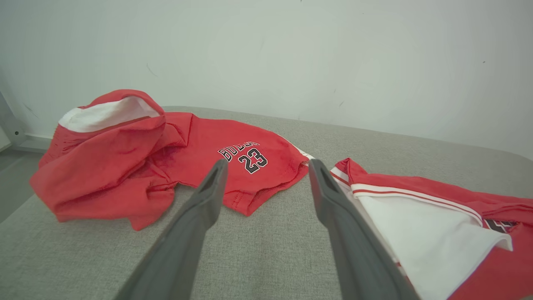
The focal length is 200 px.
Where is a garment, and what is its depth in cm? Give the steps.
Position in the image: (130, 149)
Endpoints: (48, 150), (300, 178)
Apparent span = sqrt((300 - 48)**2 + (178 - 150)**2) = 254 px
Real span ~ 28.8 cm
Distance from the camera = focal length * real span / apparent span = 200 * 28.8 / 254 = 22.7 cm
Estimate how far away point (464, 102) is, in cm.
61.8
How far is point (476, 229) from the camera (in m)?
0.207
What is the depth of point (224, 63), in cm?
57.5
